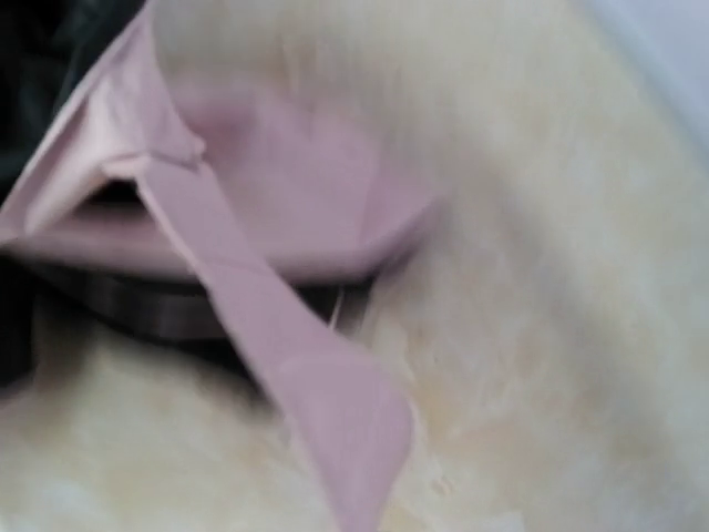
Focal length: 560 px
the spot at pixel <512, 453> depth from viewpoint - 23 centimetres
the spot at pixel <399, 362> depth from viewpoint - 24 centimetres
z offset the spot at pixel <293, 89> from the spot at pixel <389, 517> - 10 centimetres
